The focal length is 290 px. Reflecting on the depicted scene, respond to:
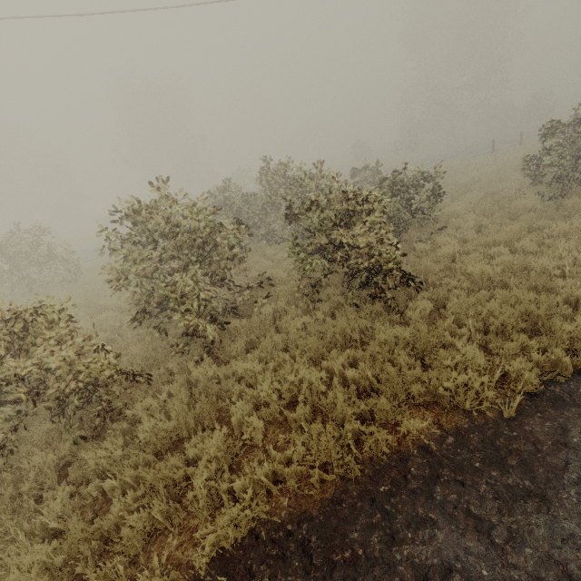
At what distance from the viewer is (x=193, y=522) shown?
12.1ft

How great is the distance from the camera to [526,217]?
9.00m

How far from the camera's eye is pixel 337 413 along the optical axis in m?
4.24

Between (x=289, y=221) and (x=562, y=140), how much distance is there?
1109cm

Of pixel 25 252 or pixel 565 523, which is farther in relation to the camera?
pixel 25 252

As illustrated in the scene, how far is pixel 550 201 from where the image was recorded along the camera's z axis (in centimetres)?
1016

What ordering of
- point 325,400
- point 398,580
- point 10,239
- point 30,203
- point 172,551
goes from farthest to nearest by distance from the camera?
point 30,203 > point 10,239 > point 325,400 > point 172,551 > point 398,580

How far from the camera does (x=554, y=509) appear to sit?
9.98 feet

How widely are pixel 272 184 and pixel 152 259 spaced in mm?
7982

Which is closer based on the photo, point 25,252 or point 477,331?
point 477,331

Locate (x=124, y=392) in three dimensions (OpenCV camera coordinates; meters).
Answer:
(-3.03, 1.87, 5.32)

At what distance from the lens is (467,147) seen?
28.4 meters

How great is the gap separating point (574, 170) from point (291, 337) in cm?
1227

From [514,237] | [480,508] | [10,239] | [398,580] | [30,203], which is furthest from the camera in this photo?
[30,203]

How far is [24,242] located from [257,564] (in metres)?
18.5

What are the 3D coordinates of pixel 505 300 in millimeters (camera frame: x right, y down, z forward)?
(4267, 207, 5773)

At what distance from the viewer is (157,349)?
707cm

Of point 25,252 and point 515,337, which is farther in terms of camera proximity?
point 25,252

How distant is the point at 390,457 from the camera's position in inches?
153

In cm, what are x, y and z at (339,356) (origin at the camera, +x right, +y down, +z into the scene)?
(89, 118, 520)

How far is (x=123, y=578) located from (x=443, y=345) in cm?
572

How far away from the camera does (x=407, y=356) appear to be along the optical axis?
16.2 ft
